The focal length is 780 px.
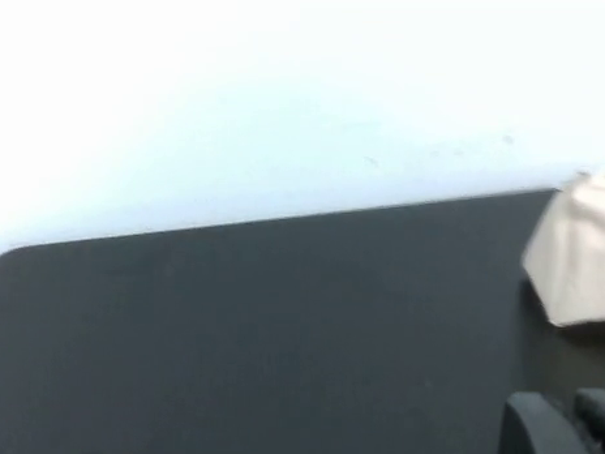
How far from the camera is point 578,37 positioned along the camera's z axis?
62.4cm

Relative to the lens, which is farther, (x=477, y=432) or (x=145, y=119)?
(x=145, y=119)

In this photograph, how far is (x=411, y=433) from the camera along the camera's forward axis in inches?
18.19

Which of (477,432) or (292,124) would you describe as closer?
(477,432)

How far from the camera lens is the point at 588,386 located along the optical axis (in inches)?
19.32

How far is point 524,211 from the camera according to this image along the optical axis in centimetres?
65.2

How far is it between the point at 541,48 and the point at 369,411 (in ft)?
1.05

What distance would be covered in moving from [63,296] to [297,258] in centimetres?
17.9

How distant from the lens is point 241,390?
492 millimetres

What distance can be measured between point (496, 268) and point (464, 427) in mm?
159

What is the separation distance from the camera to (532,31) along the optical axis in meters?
0.61

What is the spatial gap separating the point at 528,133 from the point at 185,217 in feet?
0.95

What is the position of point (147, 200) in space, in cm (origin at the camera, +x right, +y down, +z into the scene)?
(-12.5, -2.2, 63.0)

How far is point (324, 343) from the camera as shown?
527mm

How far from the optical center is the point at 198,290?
57.8 centimetres

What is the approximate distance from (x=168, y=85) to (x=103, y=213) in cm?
12.1

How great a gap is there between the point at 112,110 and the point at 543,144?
35.1 cm

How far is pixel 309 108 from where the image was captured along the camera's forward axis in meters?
0.61

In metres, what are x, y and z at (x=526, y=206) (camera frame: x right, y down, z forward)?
(0.182, -0.016, 0.659)

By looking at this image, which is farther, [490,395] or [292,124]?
[292,124]

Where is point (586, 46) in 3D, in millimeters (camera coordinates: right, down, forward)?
(217, -139, 630)
